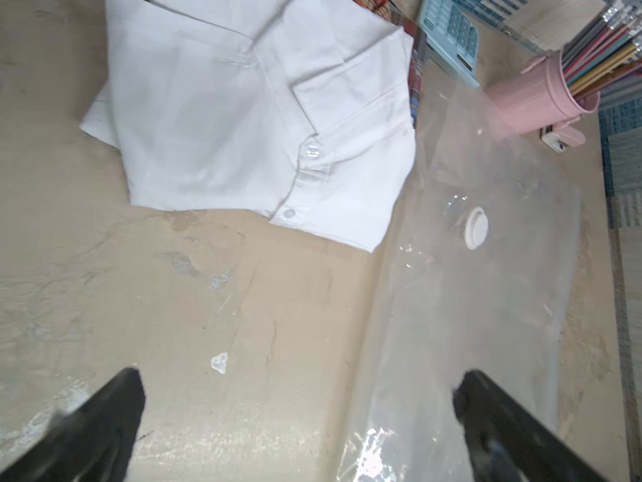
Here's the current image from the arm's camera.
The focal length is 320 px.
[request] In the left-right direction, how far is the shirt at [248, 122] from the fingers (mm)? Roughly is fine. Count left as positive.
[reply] +54
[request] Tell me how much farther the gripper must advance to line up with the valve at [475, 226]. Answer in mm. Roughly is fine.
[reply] 345
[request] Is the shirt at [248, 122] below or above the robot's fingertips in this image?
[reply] Above.
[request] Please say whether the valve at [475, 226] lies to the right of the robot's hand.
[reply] Yep.
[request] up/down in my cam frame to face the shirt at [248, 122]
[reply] up
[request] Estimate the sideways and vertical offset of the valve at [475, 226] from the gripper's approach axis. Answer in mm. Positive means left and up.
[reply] -241, -152
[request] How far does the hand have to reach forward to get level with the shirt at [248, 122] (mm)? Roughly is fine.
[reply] 224
